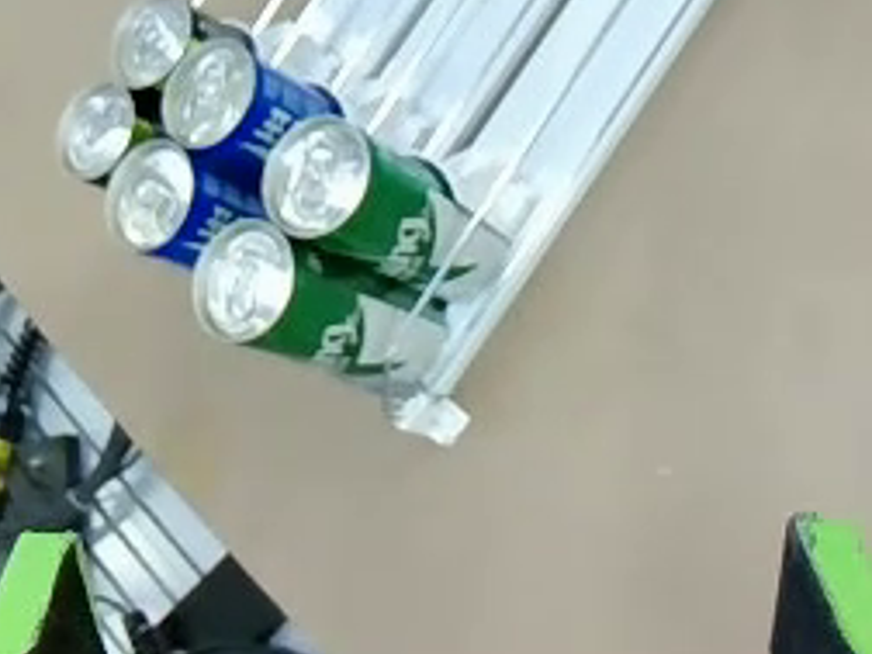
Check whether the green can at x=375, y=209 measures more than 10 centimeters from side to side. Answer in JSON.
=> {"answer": false}
